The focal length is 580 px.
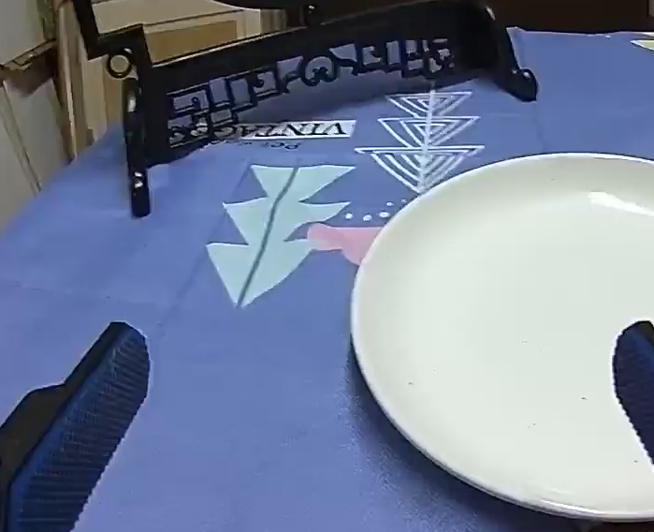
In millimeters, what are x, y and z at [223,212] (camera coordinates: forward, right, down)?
(427, -78, -39)

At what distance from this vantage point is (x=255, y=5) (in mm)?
457

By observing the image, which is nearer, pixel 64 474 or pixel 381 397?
pixel 64 474

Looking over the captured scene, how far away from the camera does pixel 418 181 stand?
0.421 meters

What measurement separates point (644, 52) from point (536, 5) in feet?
2.036

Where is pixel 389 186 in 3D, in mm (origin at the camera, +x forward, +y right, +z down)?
(421, 46, -58)

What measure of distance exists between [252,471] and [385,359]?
0.081m

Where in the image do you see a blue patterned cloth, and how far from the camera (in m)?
(220, 491), 0.244 m

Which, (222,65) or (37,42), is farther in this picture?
(37,42)

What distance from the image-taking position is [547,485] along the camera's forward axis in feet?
0.687

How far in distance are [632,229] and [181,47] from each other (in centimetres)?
120.6

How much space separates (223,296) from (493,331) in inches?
6.43

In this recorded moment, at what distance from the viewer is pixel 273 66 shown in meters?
0.496

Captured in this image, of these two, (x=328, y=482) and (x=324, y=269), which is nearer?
(x=328, y=482)

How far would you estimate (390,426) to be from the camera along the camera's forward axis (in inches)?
10.25

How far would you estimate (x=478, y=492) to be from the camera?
22.4 cm

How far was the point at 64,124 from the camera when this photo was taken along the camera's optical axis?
1478 millimetres

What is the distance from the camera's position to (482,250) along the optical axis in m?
0.329
